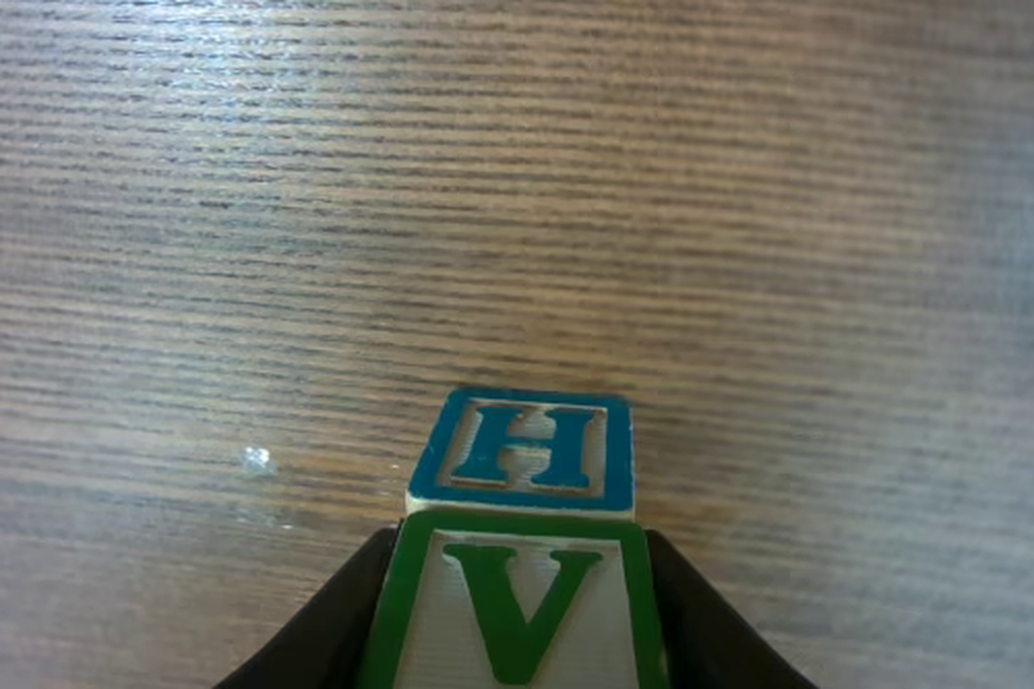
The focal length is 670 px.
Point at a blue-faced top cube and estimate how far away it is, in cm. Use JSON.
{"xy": [528, 452], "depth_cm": 9.4}
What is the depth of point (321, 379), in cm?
11.6
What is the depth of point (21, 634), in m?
0.149
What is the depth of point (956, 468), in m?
0.111
